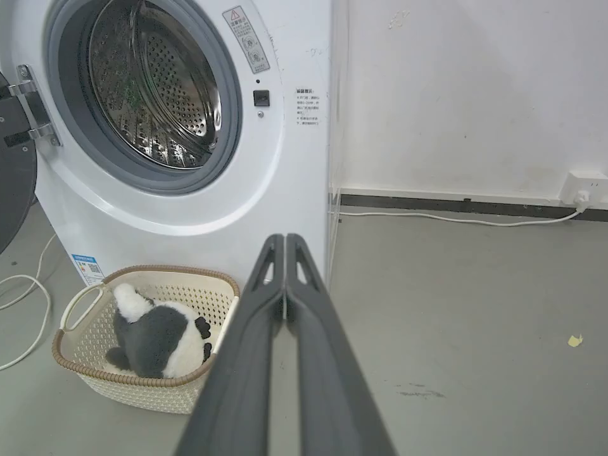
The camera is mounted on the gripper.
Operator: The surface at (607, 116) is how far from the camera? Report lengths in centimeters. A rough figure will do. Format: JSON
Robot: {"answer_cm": 84}
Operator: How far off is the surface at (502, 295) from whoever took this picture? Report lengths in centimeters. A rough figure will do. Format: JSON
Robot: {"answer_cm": 76}
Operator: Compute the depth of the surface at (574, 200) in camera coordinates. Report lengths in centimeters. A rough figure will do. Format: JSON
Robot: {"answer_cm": 92}
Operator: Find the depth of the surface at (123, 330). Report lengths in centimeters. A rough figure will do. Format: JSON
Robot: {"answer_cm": 57}
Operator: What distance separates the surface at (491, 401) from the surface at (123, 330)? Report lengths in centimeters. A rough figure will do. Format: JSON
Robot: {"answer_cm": 70}
